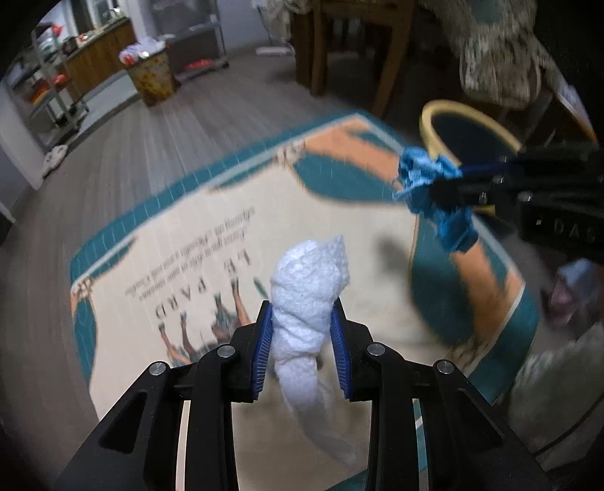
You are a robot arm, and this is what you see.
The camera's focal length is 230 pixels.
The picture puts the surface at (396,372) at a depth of 64 mm.
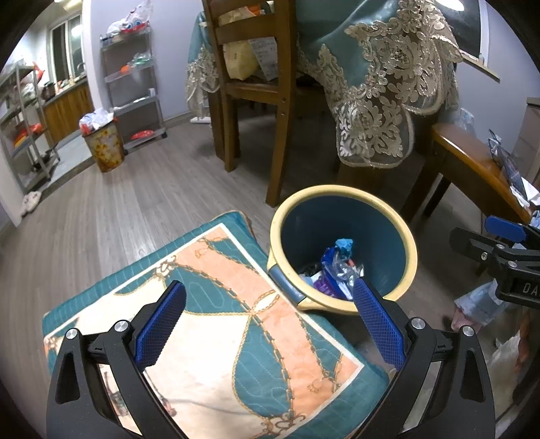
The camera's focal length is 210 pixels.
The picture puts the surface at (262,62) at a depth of 479 mm.
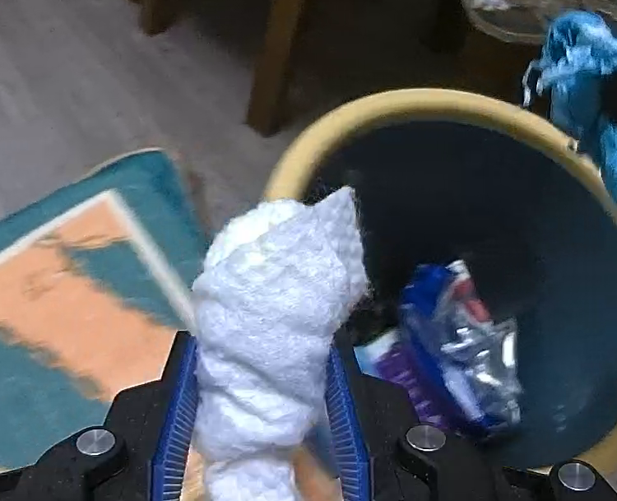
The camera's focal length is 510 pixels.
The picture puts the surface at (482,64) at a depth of 387 mm.
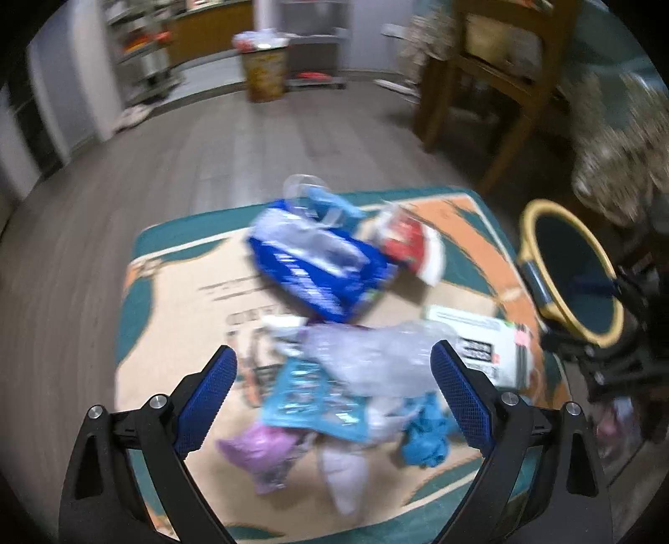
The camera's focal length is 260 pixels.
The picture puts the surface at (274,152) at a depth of 770 mm.
